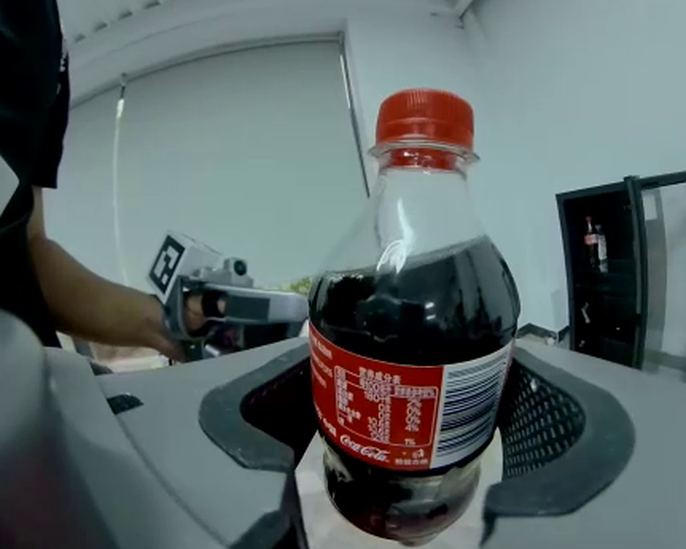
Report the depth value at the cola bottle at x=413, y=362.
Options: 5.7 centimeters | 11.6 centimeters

5.7 centimeters

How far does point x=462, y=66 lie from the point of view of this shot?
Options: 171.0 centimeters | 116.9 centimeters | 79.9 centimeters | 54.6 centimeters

116.9 centimeters

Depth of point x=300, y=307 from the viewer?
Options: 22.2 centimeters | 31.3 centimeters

22.2 centimeters

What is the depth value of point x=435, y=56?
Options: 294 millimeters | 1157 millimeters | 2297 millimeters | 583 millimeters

1157 millimeters

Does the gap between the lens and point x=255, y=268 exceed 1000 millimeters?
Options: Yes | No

Yes

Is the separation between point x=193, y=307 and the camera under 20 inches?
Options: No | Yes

Yes

